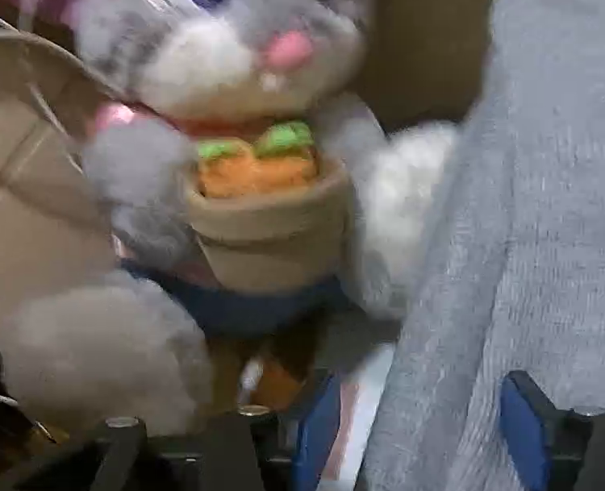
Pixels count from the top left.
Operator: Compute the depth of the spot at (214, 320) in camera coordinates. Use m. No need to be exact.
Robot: 0.37 m
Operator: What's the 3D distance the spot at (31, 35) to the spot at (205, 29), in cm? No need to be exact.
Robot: 18 cm
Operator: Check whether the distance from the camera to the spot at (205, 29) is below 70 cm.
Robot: yes
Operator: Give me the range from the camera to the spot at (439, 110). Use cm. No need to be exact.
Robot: 47 cm
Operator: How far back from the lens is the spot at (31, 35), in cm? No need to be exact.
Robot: 41 cm
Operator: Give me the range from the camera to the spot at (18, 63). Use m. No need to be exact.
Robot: 0.43 m
